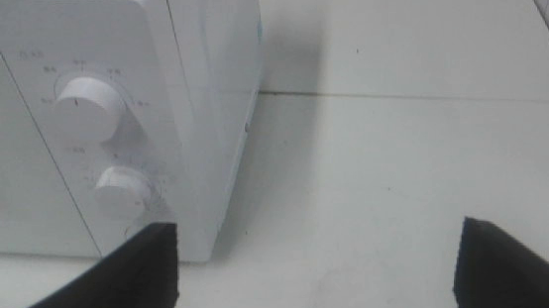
### can u tell if the knob near (89, 108) is left or right of gripper
Format: JSON
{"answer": "left"}

### In the approach direction, what's the distance between the fingertips and the knob near (89, 108), in m? Format: JSON
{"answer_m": 0.176}

